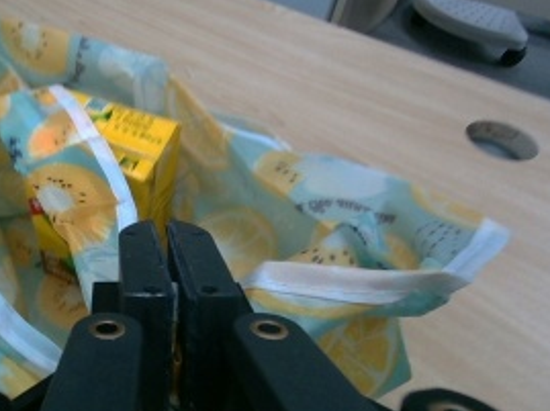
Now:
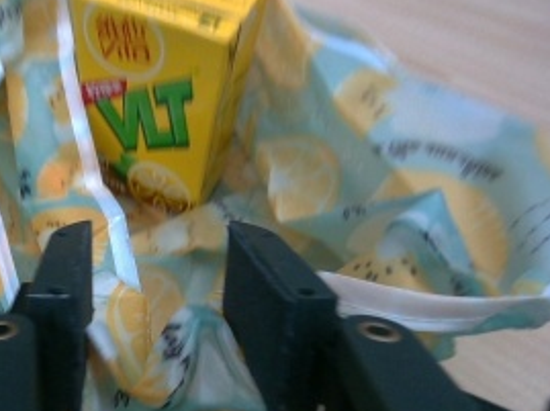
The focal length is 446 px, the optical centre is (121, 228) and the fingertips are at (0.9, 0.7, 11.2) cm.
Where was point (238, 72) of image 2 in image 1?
[162, 190]
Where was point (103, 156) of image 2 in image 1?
[52, 253]
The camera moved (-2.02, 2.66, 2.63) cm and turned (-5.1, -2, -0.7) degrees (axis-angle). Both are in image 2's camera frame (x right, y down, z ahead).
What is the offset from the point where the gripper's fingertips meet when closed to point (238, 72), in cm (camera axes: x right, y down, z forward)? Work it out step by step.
Match in image 1: (162, 190)
Lens distortion: small
With the camera's turn undone = (162, 190) rotated by (5.1, 2, 0.7) degrees = (179, 150)
Disparity in y = 150 - 72 = 78 px
Pixels from centre = 150 - 228 = -78 px
Depth = (focal length × move down - pixels from centre × move ahead) / disparity = (446 × 2.66 - (-78) × 2.63) / 78 = (1186.36 - (-205.14)) / 78 = 1391.5 / 78 = 17.8 cm
Right of the camera = (x - centre x) × depth / focal length = (238 - 121) × 17.8 / 446 = 4.7 cm
Down from the camera = (y - centre y) × depth / focal length = (72 - 228) × 17.8 / 446 = -6.2 cm
From the fingertips = (right, down, depth) - fingertips = (4.7, -6.2, 17.8) - (0.9, 0.7, 11.2) = (3.8, -6.9, 6.6) cm
Would closing now pinch that exact spot? no
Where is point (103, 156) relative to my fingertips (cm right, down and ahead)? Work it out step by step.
Match in image 1: (52, 253)
Lens distortion: small
With the camera's turn undone = (52, 253) rotated by (5.1, 2, 0.7) degrees = (68, 212)
Disparity in y = 212 - 156 = 56 px
Pixels from centre = 212 - 228 = -16 px
Depth = (focal length × move down - pixels from centre × move ahead) / disparity = (446 × 2.66 - (-16) × 2.63) / 56 = (1186.36 - (-42.08)) / 56 = 1228.44 / 56 = 21.9 cm
Right of the camera = (x - centre x) × depth / focal length = (103 - 121) × 21.9 / 446 = -0.9 cm
Down from the camera = (y - centre y) × depth / focal length = (156 - 228) × 21.9 / 446 = -3.5 cm
From the fingertips = (right, down, depth) - fingertips = (-0.9, -3.5, 21.9) - (0.9, 0.7, 11.2) = (-1.8, -4.2, 10.7) cm
Would closing now pinch that exact spot? no
